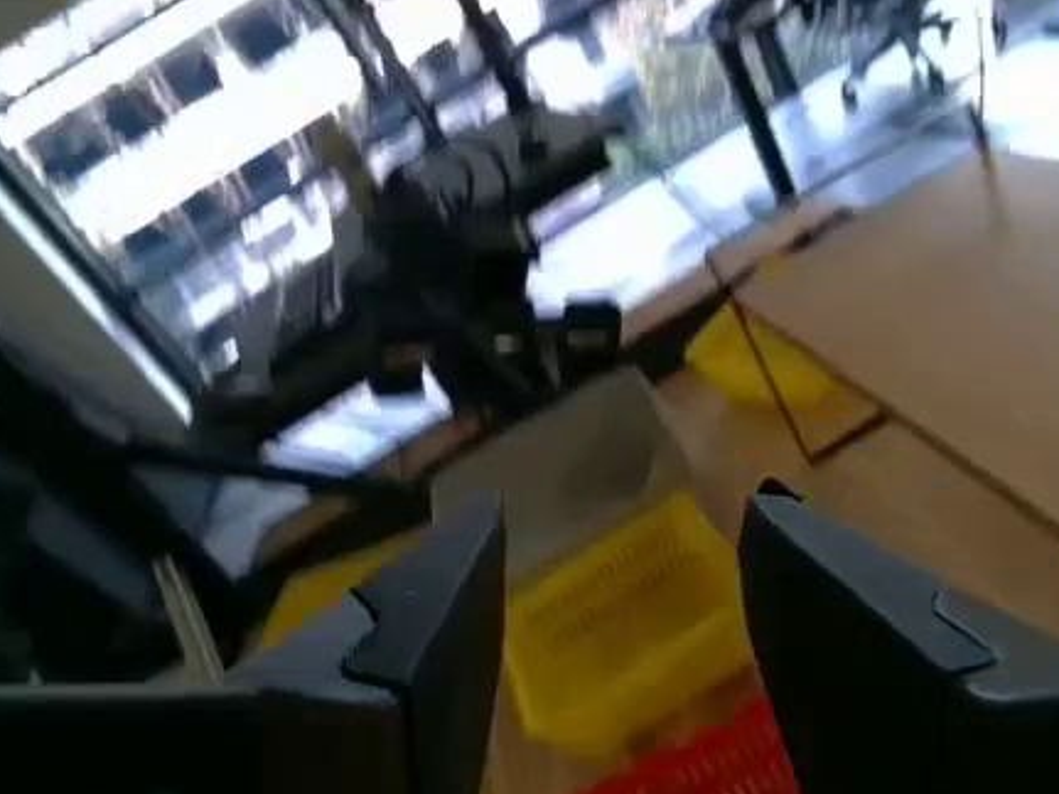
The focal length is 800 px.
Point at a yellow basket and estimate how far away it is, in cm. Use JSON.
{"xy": [627, 623], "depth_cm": 54.4}
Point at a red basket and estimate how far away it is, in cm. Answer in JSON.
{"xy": [716, 782], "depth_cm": 39.3}
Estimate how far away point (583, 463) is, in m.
0.657
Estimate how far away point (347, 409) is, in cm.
112.7
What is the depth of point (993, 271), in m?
0.420
